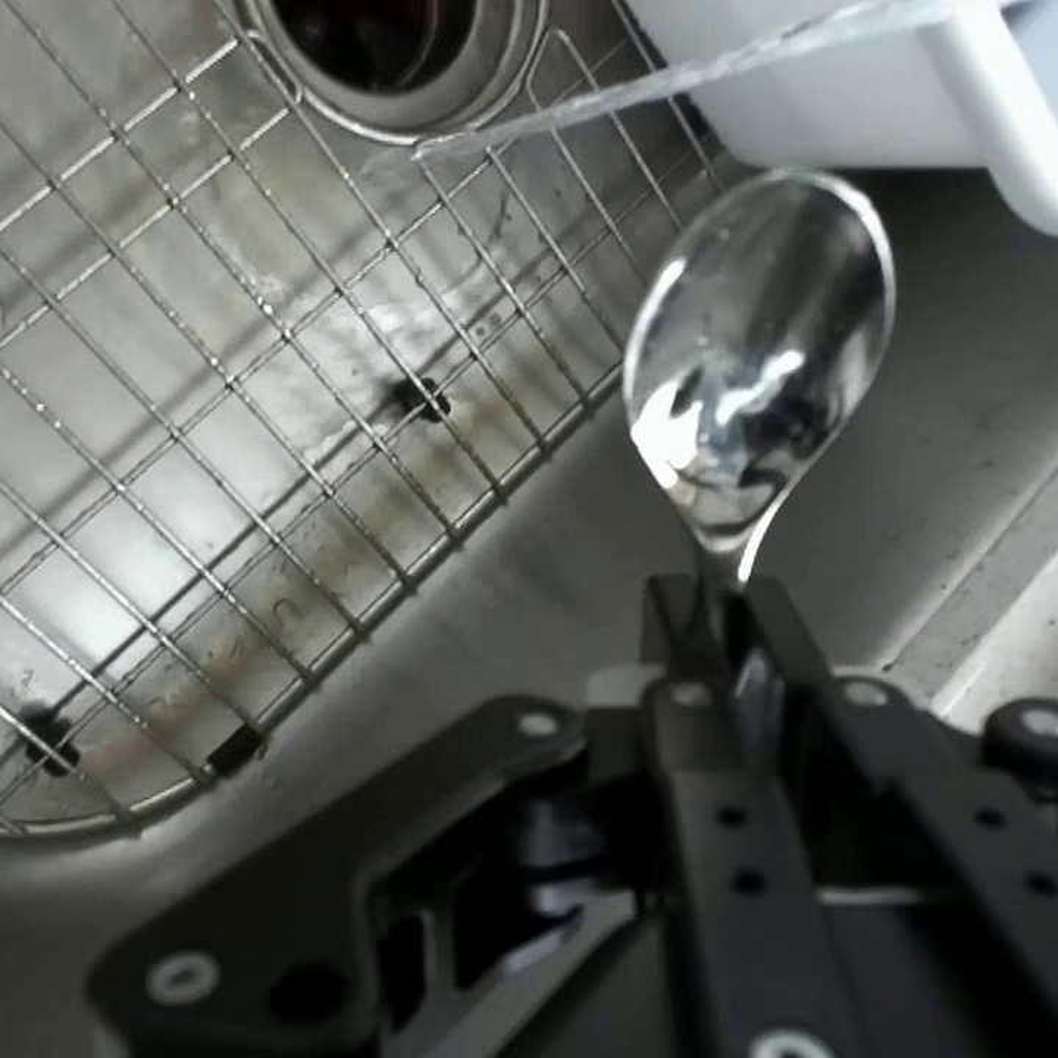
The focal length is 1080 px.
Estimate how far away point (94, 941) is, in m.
0.364
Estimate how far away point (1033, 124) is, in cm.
30.1
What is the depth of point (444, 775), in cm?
11.0
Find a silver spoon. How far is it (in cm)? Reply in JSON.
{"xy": [763, 324], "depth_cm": 16.8}
